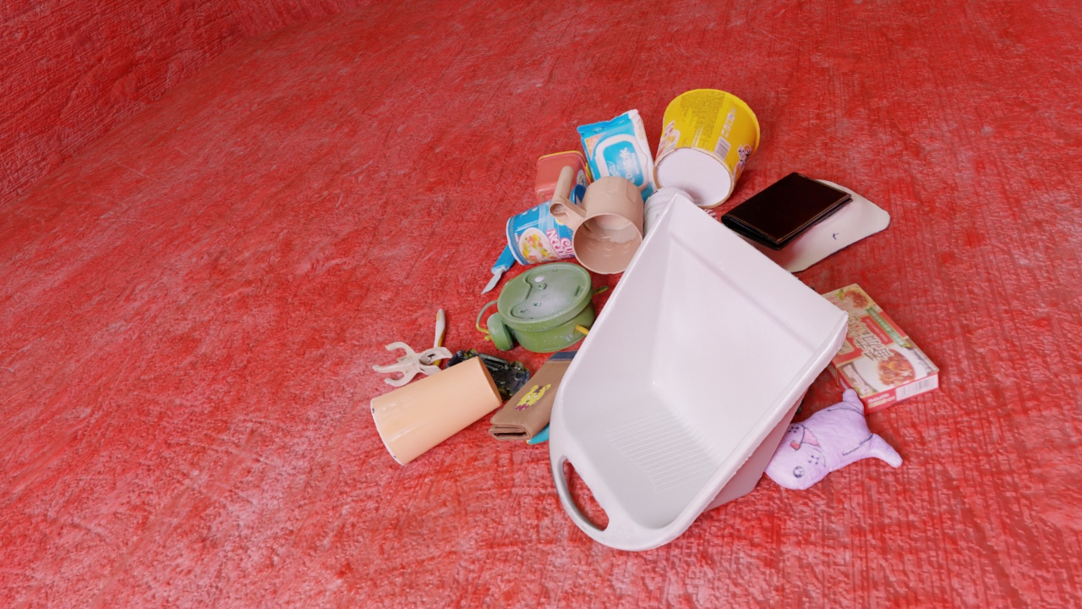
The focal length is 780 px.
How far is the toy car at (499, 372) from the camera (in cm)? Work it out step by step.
Edge pixels: (457, 351), (521, 387)
Actual size ≈ 8.4 cm
Apparent size = √((521 − 457)² + (387 − 351)²) = 73 px
Distance = focal length × actual size / apparent size = 780 × 8.4 / 73 = 89.8 cm
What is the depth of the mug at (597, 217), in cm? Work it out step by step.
Edge pixels: (602, 177), (602, 274)
Actual size ≈ 11.9 cm
Apparent size = 274 − 177 = 97 px
Distance = focal length × actual size / apparent size = 780 × 11.9 / 97 = 95.7 cm
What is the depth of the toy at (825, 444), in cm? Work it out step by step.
Edge pixels: (764, 472), (864, 409)
Actual size ≈ 10.0 cm
Apparent size = √((864 − 764)² + (472 − 409)²) = 118 px
Distance = focal length × actual size / apparent size = 780 × 10.0 / 118 = 66.1 cm
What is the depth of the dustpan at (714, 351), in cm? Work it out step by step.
Edge pixels: (766, 256), (595, 541)
Actual size ≈ 28.4 cm
Apparent size = √((766 − 595)² + (541 − 256)²) = 332 px
Distance = focal length × actual size / apparent size = 780 × 28.4 / 332 = 66.7 cm
